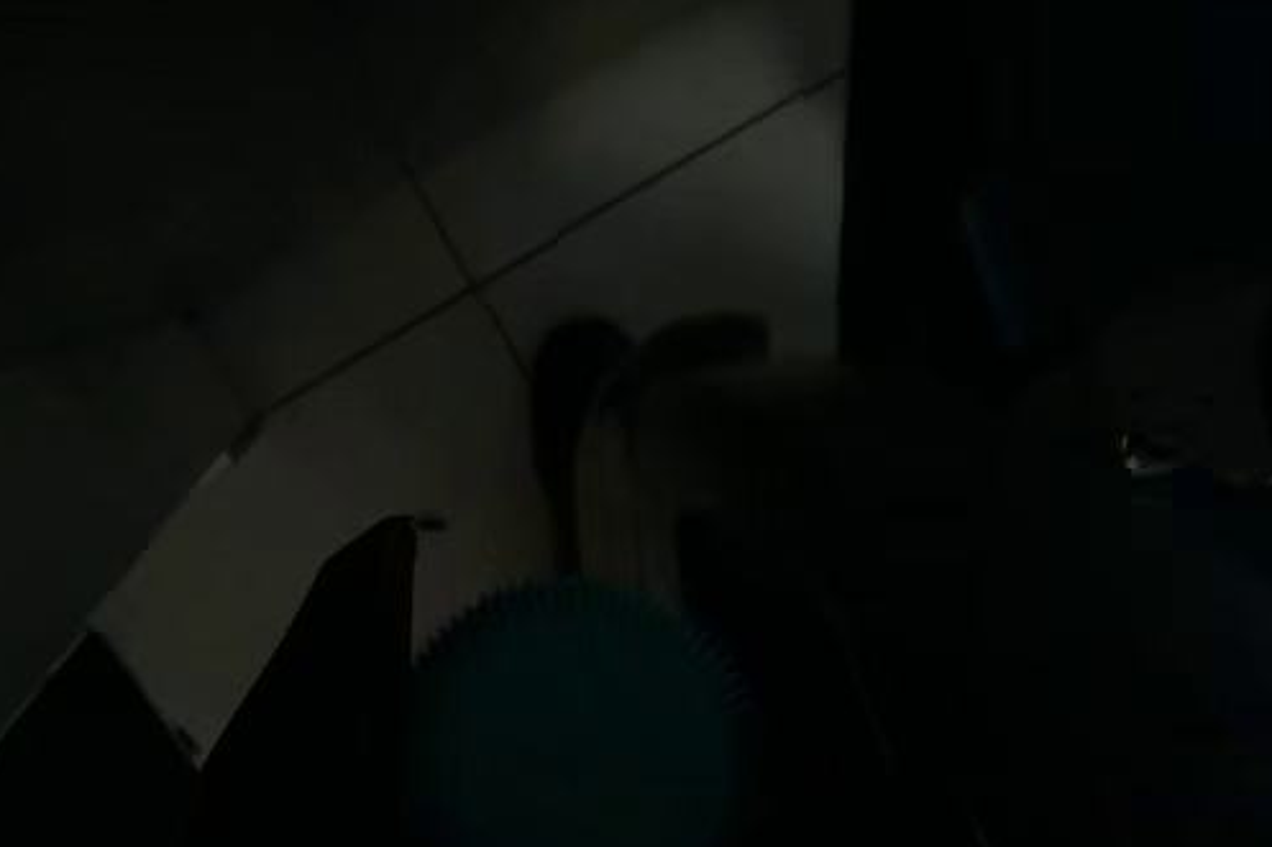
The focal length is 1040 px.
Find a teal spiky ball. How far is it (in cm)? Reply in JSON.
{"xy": [574, 774], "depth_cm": 7.5}
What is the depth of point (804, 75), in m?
0.603
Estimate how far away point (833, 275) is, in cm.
62.5
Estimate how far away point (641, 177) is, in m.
0.607
